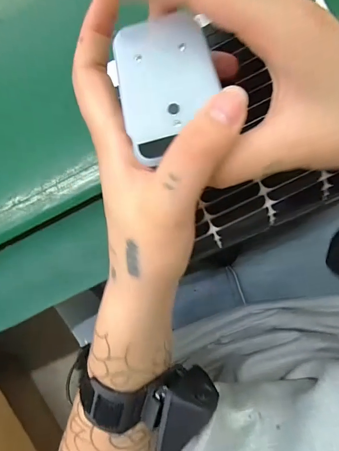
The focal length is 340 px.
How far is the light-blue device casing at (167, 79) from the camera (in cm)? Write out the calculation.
Edges: (119, 30), (159, 163)
Physical size ≈ 6.3 cm
Apparent size = √((159 − 119)² + (163 − 30)²) = 139 px
Depth = focal length × physical size ÷ apparent size = 340 × 6.3 ÷ 139 = 15.4 cm
